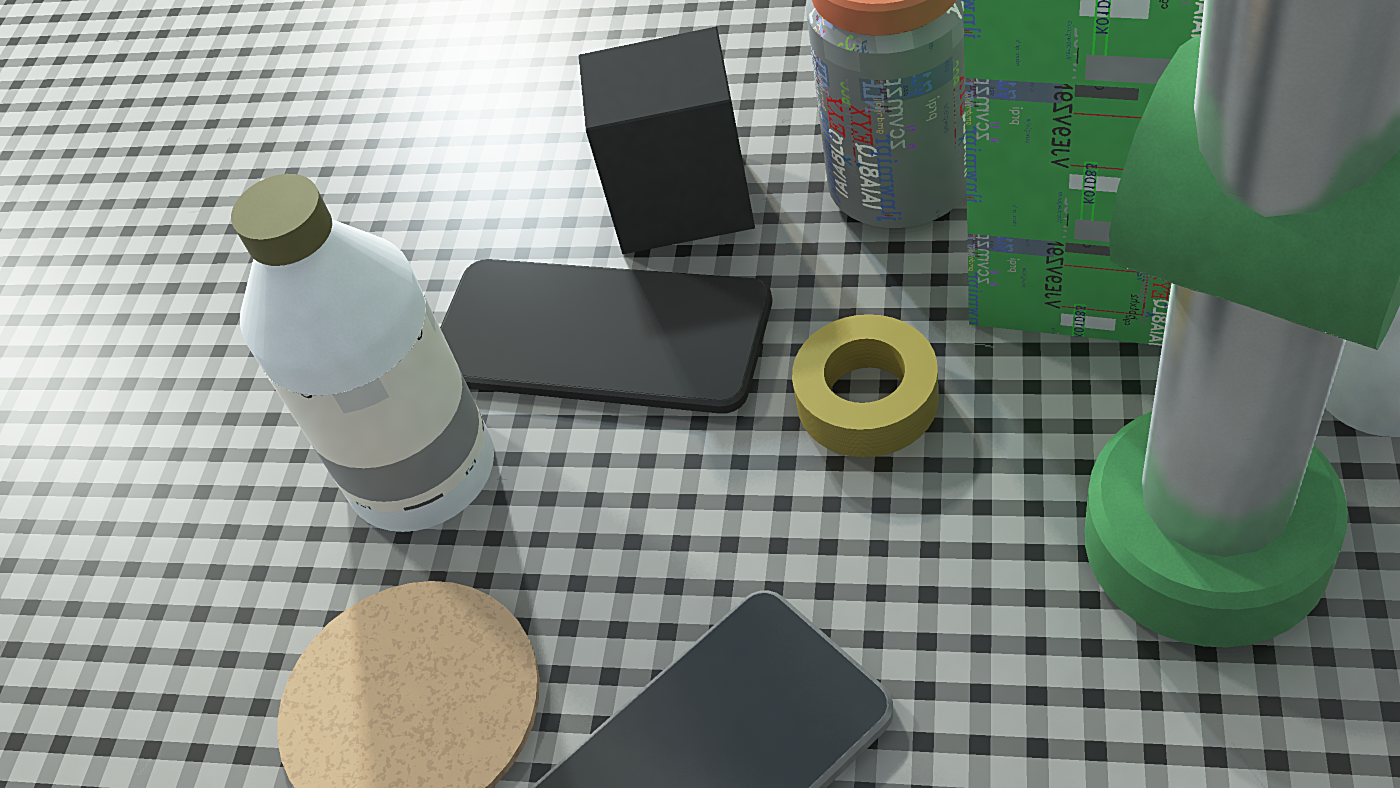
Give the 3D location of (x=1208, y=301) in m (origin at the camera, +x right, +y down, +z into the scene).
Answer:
(0.138, -0.025, 0.392)

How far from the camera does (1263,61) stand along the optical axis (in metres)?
0.31

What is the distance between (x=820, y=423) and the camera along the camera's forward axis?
0.56 meters

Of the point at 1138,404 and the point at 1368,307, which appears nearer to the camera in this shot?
the point at 1368,307

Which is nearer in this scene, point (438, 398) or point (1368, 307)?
point (1368, 307)

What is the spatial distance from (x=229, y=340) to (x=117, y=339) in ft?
0.19

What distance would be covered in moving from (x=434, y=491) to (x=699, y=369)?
119mm

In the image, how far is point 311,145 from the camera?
2.413 ft

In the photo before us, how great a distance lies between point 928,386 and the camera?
0.56 metres

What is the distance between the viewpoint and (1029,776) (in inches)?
18.94

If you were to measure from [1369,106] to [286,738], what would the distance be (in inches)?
16.23

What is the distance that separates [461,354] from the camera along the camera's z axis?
62.3cm

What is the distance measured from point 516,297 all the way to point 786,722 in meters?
0.24

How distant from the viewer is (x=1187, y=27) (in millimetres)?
453

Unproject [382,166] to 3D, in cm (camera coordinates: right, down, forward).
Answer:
(-15.8, -11.3, 71.7)

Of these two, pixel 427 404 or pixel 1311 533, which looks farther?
pixel 427 404

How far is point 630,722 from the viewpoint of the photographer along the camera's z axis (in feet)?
1.66

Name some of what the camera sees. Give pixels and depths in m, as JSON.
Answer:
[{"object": "box", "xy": [665, 140], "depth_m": 0.603}, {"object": "coaster", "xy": [411, 693], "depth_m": 0.532}]
